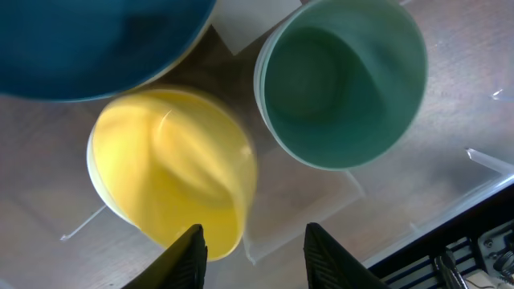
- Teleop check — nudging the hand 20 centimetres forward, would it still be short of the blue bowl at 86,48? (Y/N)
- N.
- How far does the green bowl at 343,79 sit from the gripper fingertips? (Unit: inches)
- About 5.6 inches.
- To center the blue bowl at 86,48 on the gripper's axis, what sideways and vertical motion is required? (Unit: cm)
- Left: 12.6 centimetres / up: 5.2 centimetres.
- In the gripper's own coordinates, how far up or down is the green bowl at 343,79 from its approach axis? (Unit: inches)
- Up: 1.2 inches.
